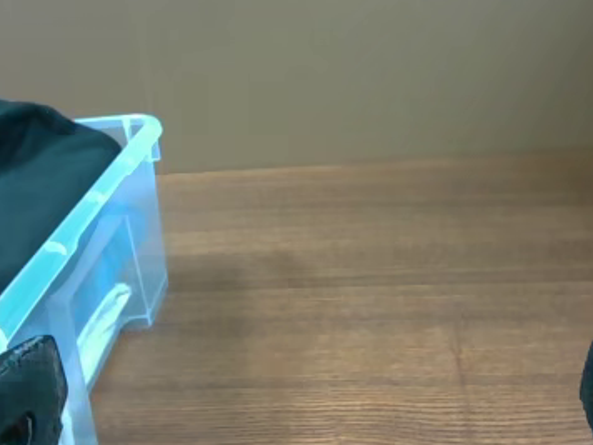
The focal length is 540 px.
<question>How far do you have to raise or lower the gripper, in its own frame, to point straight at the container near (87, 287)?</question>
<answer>11.7cm down</answer>
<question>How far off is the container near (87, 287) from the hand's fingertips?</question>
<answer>roughly 25.4cm</answer>
